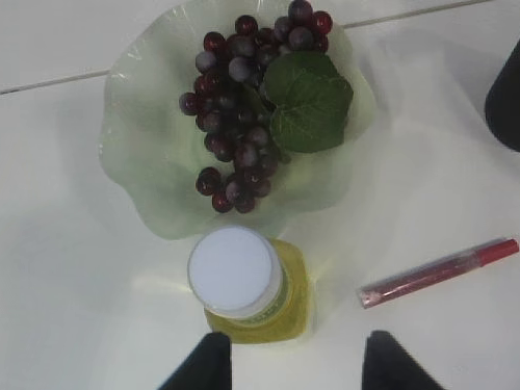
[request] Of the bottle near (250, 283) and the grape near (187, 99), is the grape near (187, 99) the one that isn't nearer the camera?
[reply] yes
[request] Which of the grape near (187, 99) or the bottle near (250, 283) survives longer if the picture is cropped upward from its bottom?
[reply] the grape
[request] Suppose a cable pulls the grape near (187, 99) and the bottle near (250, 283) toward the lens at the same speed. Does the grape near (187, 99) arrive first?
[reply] no
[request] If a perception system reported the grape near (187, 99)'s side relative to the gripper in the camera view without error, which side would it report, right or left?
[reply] left
